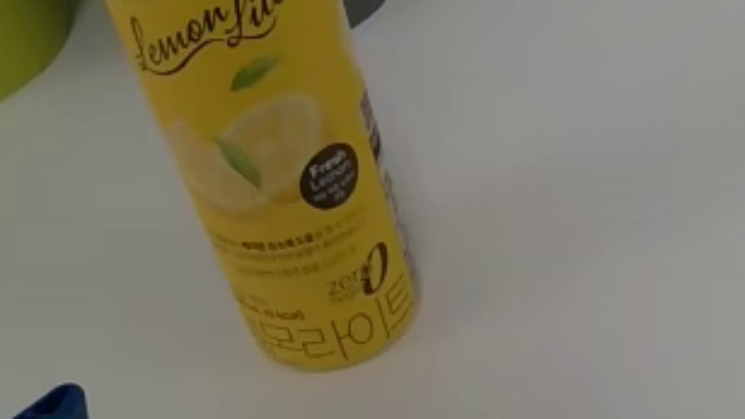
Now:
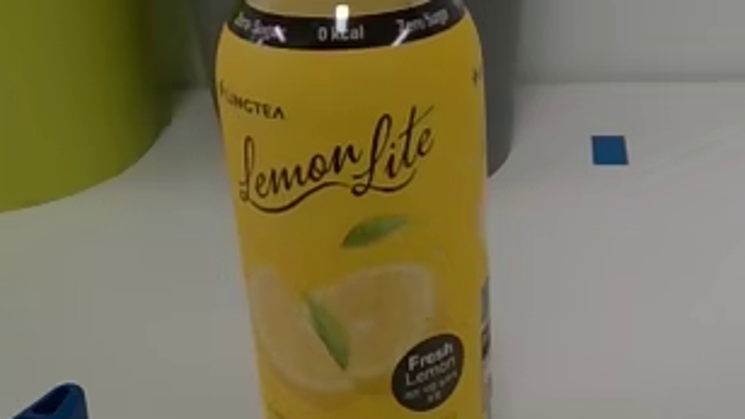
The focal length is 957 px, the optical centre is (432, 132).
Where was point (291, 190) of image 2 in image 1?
[178, 53]
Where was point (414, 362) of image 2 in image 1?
[315, 170]
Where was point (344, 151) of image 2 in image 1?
[213, 12]
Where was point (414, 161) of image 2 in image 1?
[273, 8]
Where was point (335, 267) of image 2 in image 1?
[230, 108]
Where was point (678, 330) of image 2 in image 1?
[559, 105]
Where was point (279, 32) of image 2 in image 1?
out of view
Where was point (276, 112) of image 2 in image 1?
out of view
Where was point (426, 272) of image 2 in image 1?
[307, 96]
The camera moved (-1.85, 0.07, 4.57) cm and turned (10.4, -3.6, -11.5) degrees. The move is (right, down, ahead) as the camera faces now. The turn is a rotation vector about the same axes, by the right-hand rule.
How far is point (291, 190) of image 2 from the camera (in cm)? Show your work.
In image 1: (178, 53)
Lens distortion: small
With the camera's turn undone = (178, 53) rotated by (-10.4, 3.6, 11.5) degrees = (245, 184)
Shift in x = 245 − 291 = -46 px
Pixels from centre = 245 − 432 = -187 px
Depth = (focal length × move right − pixels from centre × move ahead) / shift = (957 × (-1.85) − (-187) × 4.57) / (-46) = (-1770.45 − (-854.59)) / (-46) = -915.86 / (-46) = 19.9 cm
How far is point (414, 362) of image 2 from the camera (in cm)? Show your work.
In image 1: (315, 170)
Lens distortion: small
With the camera's turn undone = (315, 170) rotated by (-10.4, 3.6, 11.5) degrees = (351, 327)
Shift in x = 351 − 414 = -63 px
Pixels from centre = 351 − 432 = -81 px
Depth = (focal length × move right − pixels from centre × move ahead) / shift = (957 × (-1.85) − (-81) × 4.57) / (-63) = (-1770.45 − (-370.17)) / (-63) = -1400.28 / (-63) = 22.2 cm
